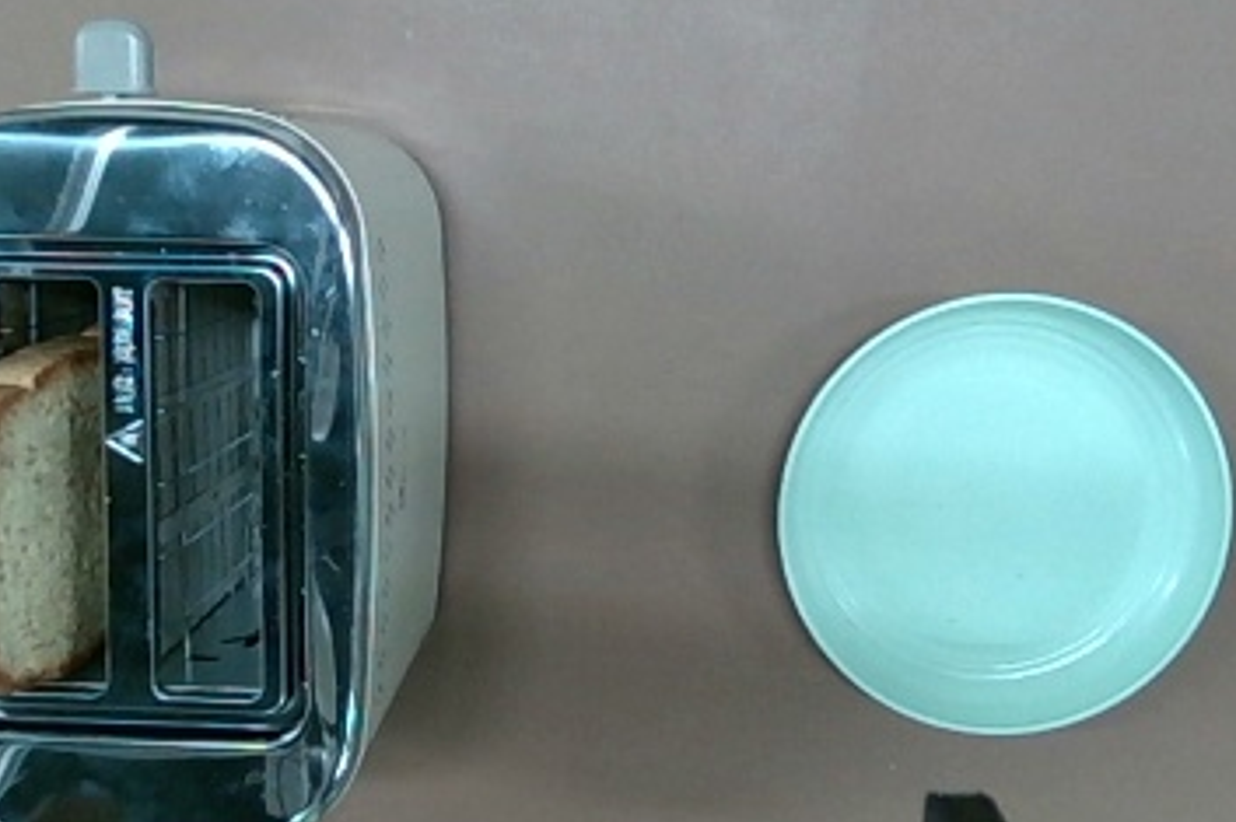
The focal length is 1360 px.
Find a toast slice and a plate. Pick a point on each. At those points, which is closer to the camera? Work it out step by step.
Toast slice: pixel (8, 470), depth ≈ 41.0 cm
Plate: pixel (1003, 477), depth ≈ 60.8 cm
Depths: 41.0 < 60.8
Answer: toast slice
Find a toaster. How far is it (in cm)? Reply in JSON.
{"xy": [246, 260], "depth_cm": 42.9}
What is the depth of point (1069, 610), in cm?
61.2
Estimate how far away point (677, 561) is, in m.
0.622
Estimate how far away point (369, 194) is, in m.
0.466
